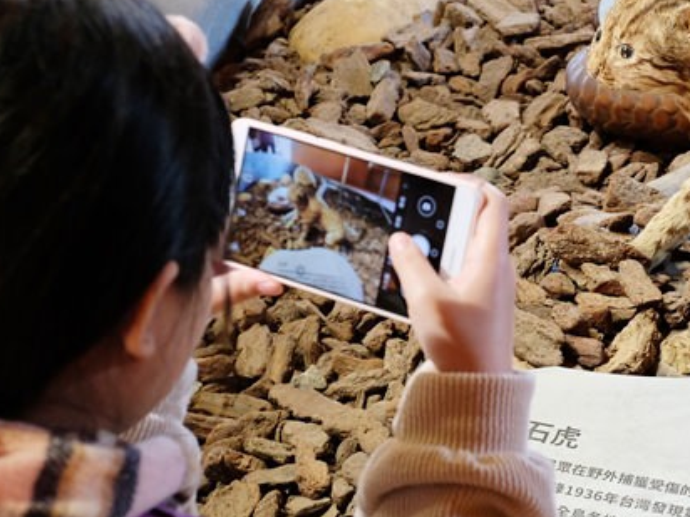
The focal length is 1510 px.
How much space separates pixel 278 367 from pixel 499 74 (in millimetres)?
1526

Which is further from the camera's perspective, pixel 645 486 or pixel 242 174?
pixel 645 486

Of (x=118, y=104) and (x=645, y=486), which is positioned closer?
(x=118, y=104)

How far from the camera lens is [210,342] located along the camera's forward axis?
3.79m

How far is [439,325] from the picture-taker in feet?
5.82

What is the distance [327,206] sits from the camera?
203 centimetres

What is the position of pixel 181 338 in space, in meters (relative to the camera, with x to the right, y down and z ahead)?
(-0.16, 0.08, 1.52)

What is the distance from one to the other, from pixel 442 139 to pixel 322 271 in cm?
253

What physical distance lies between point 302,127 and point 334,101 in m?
0.18

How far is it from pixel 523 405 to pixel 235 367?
2036 millimetres

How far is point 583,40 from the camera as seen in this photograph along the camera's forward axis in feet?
15.9

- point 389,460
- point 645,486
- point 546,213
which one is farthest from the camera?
point 546,213

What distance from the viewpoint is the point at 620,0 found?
3.60 m

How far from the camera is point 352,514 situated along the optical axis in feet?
10.7

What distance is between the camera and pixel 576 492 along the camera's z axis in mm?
3034

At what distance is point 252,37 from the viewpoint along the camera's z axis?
16.7ft

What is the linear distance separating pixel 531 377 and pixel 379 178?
351 millimetres

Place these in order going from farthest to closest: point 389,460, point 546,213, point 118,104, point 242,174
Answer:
point 546,213
point 242,174
point 389,460
point 118,104

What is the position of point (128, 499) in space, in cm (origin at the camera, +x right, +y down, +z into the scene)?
(-19, 21, 138)

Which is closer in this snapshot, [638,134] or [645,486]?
[645,486]

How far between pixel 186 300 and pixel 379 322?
230 cm

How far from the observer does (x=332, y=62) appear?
4.86 m

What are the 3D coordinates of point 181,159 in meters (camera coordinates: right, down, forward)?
(-0.15, -0.09, 1.39)
